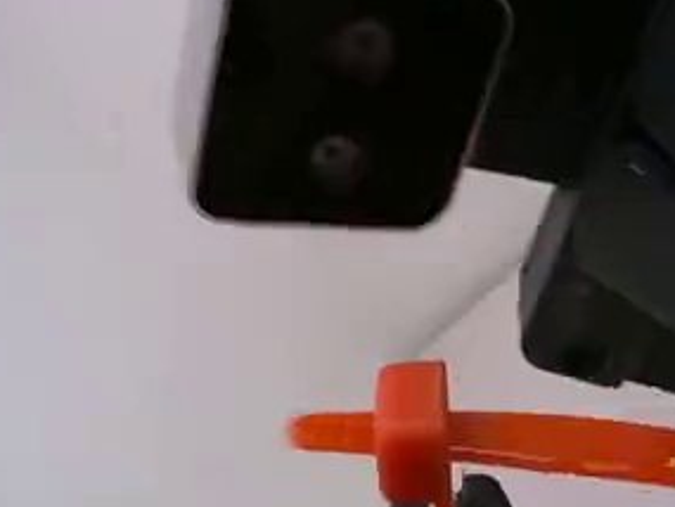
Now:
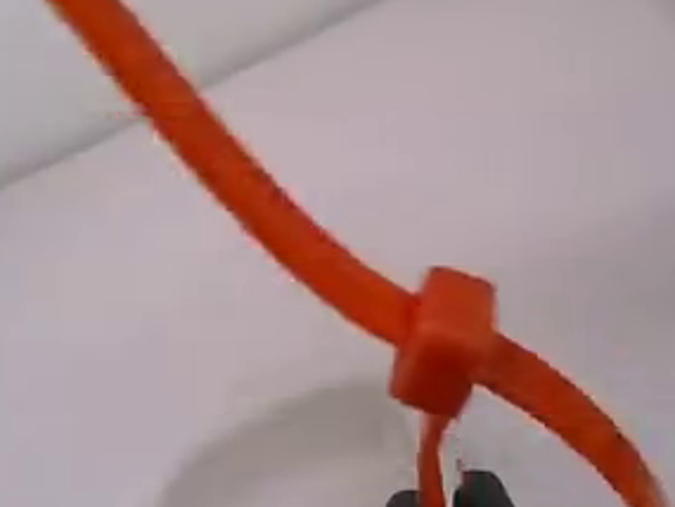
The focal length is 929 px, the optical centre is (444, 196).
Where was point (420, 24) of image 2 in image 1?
out of view
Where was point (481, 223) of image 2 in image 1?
out of view
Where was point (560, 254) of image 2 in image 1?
out of view
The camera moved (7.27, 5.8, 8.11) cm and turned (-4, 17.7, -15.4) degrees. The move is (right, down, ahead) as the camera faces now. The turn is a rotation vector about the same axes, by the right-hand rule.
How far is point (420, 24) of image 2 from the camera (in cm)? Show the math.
Match in image 1: out of view, so can't triangulate
Estimated depth ~ 81.0 cm
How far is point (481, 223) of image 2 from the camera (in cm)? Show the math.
Match in image 1: out of view, so can't triangulate
Estimated depth ~ 55.3 cm
